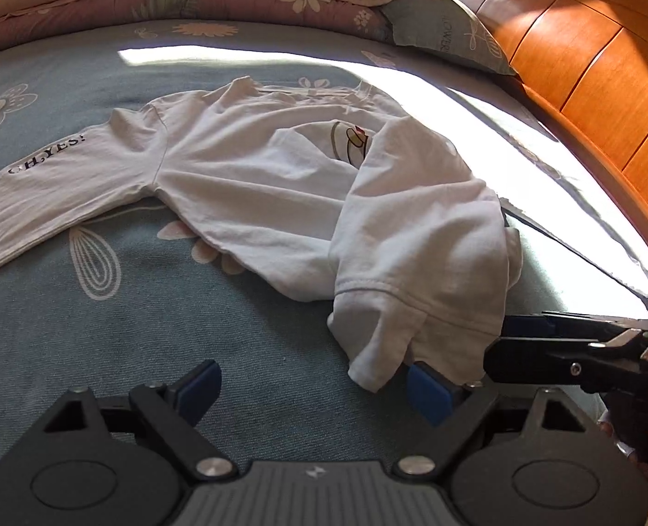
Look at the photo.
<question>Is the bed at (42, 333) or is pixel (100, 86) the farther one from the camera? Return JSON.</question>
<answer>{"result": "pixel (100, 86)"}</answer>
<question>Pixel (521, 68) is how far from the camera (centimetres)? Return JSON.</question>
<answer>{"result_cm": 83.1}</answer>
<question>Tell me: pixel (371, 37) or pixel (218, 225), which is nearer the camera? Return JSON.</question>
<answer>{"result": "pixel (218, 225)"}</answer>
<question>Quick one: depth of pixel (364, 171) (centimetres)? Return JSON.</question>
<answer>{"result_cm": 26.5}</answer>
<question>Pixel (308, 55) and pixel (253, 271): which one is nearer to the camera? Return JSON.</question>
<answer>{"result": "pixel (253, 271)"}</answer>
